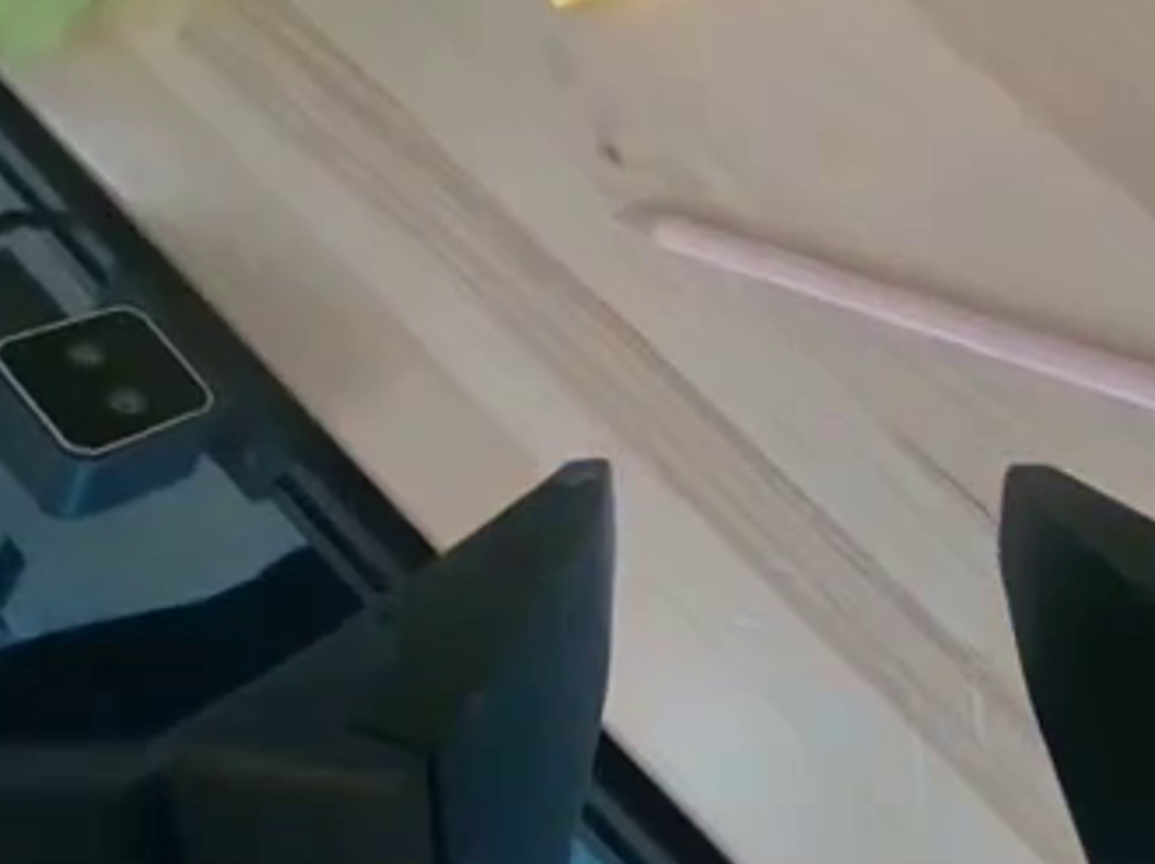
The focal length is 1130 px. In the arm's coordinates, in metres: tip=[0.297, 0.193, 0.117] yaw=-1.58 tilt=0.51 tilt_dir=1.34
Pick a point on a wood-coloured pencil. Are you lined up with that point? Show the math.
Wood-coloured pencil: at (1093, 379)
Where the gripper would land: (1071, 269)
Error right in the image ≈ 0.005 m
Error up in the image ≈ -0.020 m
Image right, in the arm's axes = (cos(yaw), sin(yaw)) = (cos(-1.58), sin(-1.58)) = (-0.009, -1.000)
Image up, in the arm's axes = (-sin(yaw), cos(yaw)) = (1.000, -0.009)
Move = error right × image right + error up × image up = 0.005 × (-0.009, -1.000) + (-0.020) × (1.000, -0.009) = (-0.020, -0.005) m
Target = tip + move = (0.297, 0.193) + (-0.020, -0.005) = (0.277, 0.188) m
Distance to move = √((-0.020)² + (-0.005)²) = 0.021 m
Lined up (within 0.02 m)? 0.021 ≥ 0.02, so no
